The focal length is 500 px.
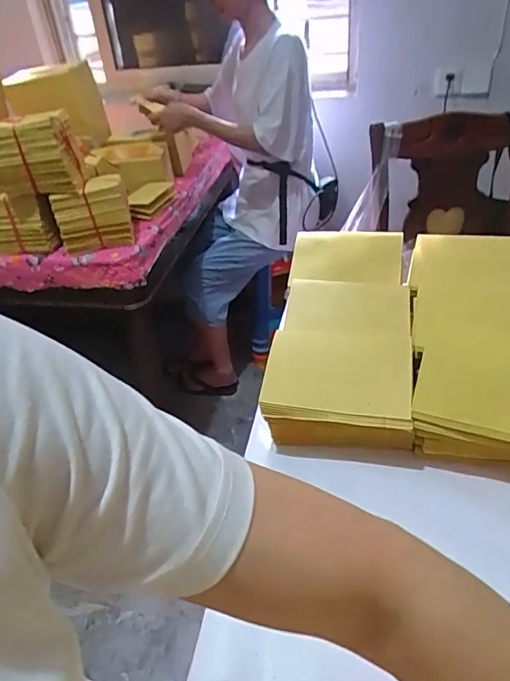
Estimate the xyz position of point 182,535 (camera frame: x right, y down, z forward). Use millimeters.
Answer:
(-28, 74, 191)

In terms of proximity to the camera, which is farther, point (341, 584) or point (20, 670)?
point (341, 584)

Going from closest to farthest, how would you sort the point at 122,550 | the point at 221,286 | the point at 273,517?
the point at 122,550, the point at 273,517, the point at 221,286

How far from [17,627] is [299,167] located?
1.570m

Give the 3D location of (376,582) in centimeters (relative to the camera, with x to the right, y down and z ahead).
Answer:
(5.5, 10.8, 22.6)

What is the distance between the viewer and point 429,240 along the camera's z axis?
2.534 ft

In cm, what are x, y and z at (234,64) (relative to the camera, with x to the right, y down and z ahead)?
(-6.1, -81.3, 148.6)

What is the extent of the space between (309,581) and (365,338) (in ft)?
1.393

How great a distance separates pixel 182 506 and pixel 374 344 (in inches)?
17.95

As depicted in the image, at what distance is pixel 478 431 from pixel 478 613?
299 millimetres

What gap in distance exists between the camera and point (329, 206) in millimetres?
1774

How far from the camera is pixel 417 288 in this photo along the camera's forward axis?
28.19 inches

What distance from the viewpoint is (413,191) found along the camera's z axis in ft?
4.578

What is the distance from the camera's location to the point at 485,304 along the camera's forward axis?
2.116 feet

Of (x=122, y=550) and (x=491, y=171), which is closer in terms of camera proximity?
(x=122, y=550)

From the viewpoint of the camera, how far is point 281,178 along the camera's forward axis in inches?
62.49

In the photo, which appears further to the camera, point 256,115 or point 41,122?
point 256,115

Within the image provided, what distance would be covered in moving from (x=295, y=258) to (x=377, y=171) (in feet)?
2.374

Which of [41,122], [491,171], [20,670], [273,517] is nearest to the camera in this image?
[20,670]

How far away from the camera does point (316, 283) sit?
708 mm

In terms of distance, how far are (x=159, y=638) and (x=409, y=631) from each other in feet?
4.317

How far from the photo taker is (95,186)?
1.215m

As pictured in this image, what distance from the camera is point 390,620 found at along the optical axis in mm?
226
